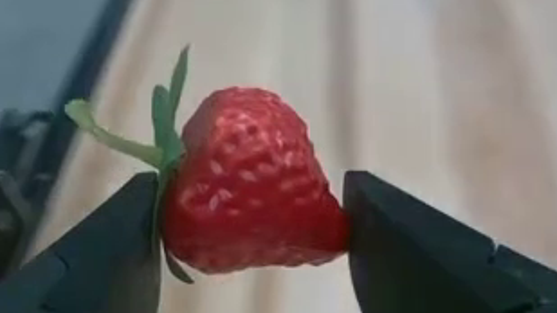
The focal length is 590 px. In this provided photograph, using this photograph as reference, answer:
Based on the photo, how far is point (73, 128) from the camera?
0.302m

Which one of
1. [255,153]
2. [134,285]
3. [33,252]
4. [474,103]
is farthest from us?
[474,103]

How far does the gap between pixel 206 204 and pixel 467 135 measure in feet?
0.742

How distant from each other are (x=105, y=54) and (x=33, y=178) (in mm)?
99

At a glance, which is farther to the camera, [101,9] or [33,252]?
[101,9]

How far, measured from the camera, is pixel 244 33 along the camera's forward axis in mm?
354

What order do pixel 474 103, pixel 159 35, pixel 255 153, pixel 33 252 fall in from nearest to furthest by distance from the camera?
pixel 255 153
pixel 33 252
pixel 474 103
pixel 159 35

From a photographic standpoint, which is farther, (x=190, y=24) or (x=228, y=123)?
(x=190, y=24)

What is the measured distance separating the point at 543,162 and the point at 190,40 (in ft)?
0.649

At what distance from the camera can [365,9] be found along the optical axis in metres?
0.367

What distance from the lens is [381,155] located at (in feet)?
0.951

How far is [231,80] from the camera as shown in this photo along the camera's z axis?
325 mm

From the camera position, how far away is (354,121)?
305mm

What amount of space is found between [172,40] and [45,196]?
12.8 cm

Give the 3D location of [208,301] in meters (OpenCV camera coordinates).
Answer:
(-0.029, 0.058, 0.240)

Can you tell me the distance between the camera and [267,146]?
0.101 meters

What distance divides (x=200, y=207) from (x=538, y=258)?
0.198 metres

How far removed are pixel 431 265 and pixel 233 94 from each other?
50 millimetres

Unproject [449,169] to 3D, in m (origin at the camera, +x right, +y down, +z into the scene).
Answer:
(0.077, 0.005, 0.284)

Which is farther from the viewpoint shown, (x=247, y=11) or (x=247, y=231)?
(x=247, y=11)

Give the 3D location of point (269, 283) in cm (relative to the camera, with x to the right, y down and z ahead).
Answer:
(-0.5, 5.1, 24.6)

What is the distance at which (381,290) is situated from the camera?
93mm

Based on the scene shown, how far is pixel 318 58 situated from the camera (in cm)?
33.8
